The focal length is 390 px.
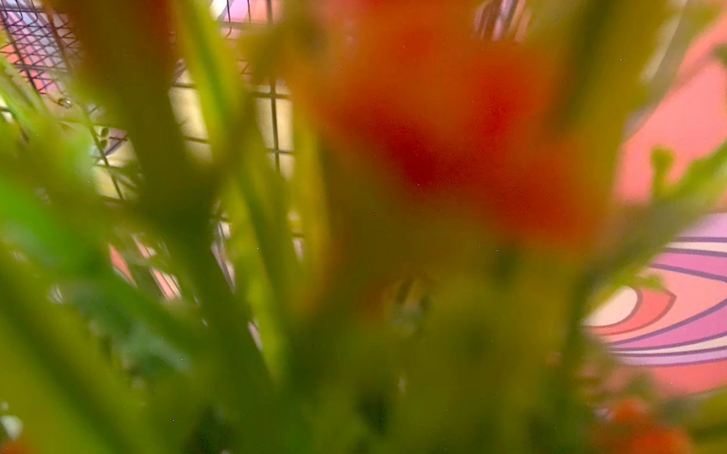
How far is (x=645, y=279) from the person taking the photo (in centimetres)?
34.4

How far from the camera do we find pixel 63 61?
0.04 metres

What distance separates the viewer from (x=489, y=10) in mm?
96

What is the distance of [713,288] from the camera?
13.39 inches

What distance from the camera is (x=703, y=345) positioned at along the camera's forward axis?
14.55 inches

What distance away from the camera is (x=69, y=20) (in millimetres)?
45

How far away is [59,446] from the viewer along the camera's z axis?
47 millimetres

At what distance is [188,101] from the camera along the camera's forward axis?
61 mm
